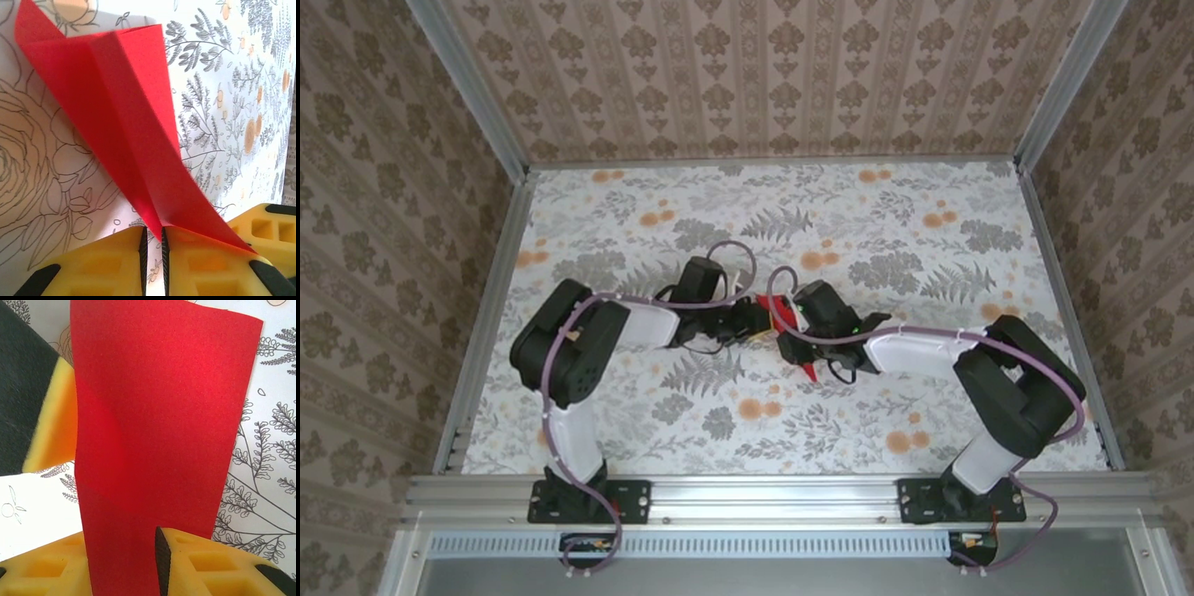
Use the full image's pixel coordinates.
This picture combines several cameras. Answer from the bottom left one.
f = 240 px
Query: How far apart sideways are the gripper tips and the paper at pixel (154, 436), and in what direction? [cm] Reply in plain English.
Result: 1.3cm right, roughly.
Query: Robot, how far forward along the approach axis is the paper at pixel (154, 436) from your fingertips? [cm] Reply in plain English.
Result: Estimated 3.9cm.
